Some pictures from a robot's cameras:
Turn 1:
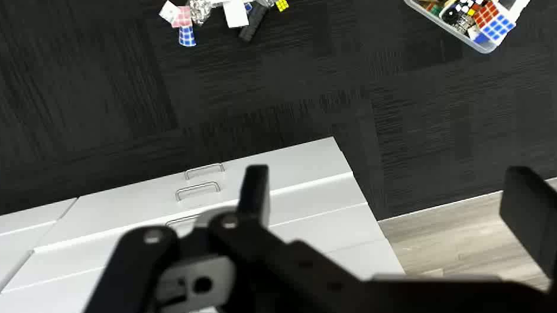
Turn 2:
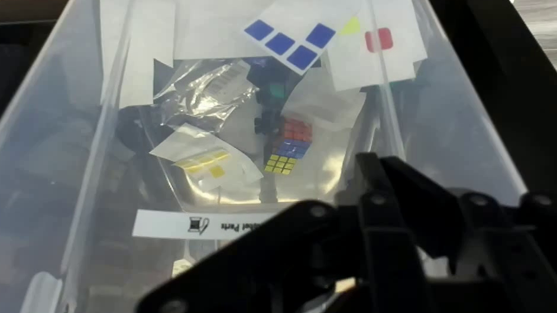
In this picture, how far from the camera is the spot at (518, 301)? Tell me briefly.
About 8 centimetres from the camera.

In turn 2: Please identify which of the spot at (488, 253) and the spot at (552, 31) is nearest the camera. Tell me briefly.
It looks like the spot at (488, 253) is nearer.

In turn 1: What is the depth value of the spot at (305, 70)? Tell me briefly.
Around 136 centimetres.

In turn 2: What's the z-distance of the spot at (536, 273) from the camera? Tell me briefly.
Somewhere near 9 centimetres.

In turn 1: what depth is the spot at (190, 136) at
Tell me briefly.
The camera is 143 centimetres from the spot at (190, 136).

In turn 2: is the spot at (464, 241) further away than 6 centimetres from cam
Yes

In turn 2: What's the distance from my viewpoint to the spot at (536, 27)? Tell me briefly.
Maybe 154 centimetres.

